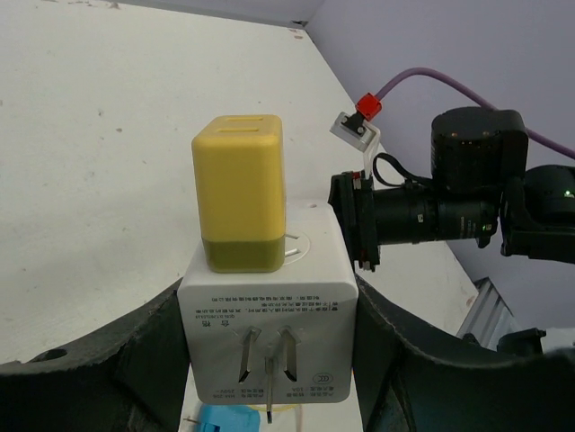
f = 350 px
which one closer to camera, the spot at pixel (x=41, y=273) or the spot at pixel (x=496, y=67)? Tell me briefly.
The spot at pixel (x=41, y=273) is closest.
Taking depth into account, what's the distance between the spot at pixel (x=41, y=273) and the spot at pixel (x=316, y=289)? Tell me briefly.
roughly 28.8 cm
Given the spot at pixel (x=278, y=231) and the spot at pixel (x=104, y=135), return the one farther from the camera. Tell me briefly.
Probably the spot at pixel (x=104, y=135).
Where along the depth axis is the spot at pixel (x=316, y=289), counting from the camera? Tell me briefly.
Around 11.1 cm.
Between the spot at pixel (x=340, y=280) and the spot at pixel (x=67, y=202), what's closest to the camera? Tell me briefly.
Should be the spot at pixel (x=340, y=280).
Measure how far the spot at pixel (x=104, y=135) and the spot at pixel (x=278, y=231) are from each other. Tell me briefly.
35.9 cm
